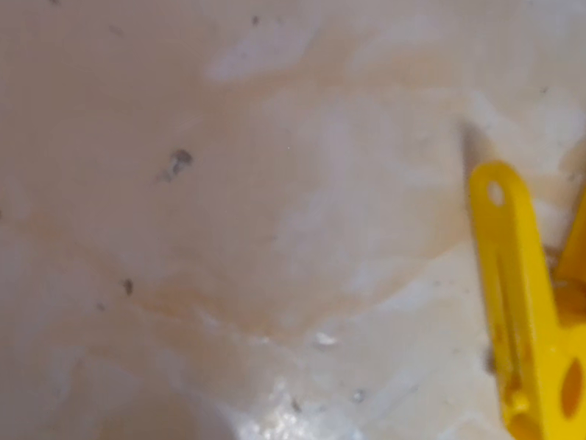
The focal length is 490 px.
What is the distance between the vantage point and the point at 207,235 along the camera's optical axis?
8.3 centimetres

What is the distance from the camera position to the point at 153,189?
0.259 ft

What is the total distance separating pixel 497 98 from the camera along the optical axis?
95mm

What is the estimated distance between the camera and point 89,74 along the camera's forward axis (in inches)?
2.85

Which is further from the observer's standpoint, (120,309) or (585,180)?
(585,180)

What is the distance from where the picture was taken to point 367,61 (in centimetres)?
8.6

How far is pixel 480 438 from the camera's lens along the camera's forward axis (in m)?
0.110

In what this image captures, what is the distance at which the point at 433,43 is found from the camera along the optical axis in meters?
0.089

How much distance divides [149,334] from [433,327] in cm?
5.5

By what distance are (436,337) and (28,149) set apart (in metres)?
0.081

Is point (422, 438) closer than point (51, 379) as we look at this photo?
No

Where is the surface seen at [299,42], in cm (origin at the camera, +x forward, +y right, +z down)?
(8.2, 0.0, -2.6)

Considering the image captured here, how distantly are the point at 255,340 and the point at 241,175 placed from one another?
2.8cm

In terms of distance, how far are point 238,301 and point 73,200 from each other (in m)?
0.033

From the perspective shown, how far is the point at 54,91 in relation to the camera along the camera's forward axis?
0.234 ft

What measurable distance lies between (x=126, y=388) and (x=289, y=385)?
0.030 meters

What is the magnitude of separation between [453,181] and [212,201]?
44 millimetres

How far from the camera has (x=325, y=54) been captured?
0.274ft

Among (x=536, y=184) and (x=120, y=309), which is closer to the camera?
(x=120, y=309)

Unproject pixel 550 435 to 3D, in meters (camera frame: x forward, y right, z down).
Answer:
(0.100, 0.046, 0.038)

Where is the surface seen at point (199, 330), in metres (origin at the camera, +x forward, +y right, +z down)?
(0.086, -0.017, 0.018)
